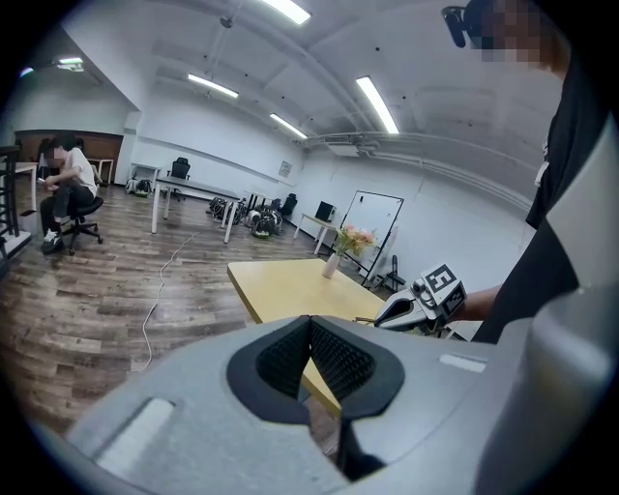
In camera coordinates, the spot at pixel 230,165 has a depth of 411 centimeters.
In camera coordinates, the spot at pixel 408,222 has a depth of 291 centimeters.
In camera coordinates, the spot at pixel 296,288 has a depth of 56 centimeters.
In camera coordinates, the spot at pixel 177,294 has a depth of 100 centimeters.
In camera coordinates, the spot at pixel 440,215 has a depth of 243 centimeters.
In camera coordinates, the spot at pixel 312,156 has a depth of 555 centimeters.
